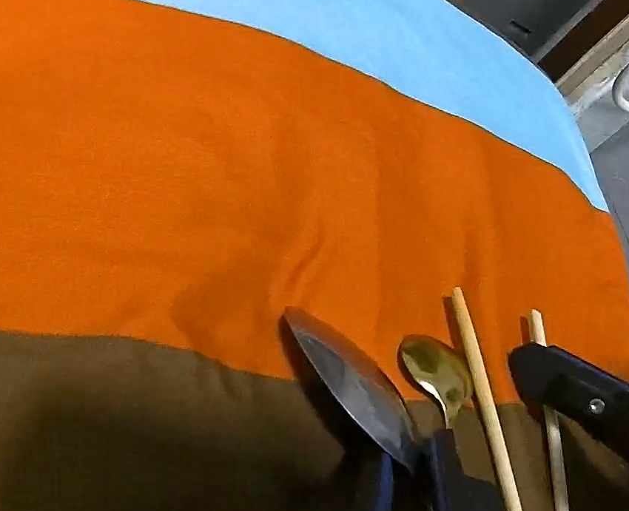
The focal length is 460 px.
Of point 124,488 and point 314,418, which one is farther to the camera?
point 314,418

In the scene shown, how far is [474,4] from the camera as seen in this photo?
0.92 m

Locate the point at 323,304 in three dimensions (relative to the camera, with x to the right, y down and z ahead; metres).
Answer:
(0.002, 0.014, 0.135)

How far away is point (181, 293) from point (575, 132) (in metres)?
0.34

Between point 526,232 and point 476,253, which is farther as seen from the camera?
point 526,232

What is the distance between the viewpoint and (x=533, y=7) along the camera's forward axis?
918 mm

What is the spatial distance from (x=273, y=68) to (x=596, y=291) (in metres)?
0.20

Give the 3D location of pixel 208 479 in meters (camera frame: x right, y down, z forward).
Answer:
(-0.027, 0.050, 0.094)

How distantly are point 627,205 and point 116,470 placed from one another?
867 millimetres

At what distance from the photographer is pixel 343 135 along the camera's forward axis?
17.7 centimetres

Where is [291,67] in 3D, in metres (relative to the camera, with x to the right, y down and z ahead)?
(-0.013, -0.081, 0.186)

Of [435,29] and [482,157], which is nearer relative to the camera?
[482,157]

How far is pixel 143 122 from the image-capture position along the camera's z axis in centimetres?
14.1

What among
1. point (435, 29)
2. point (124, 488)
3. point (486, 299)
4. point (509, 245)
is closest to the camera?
point (124, 488)

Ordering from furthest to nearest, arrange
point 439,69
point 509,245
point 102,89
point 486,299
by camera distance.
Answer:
1. point 439,69
2. point 509,245
3. point 486,299
4. point 102,89

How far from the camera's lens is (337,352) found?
12.0 centimetres

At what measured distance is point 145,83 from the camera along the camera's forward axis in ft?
0.49

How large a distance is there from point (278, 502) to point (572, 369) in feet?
0.34

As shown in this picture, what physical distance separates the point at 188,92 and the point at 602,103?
0.82 meters

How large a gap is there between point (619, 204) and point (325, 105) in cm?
76.2

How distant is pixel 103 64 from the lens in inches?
5.74

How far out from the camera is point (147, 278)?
0.384 feet

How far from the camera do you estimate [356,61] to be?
0.21 m
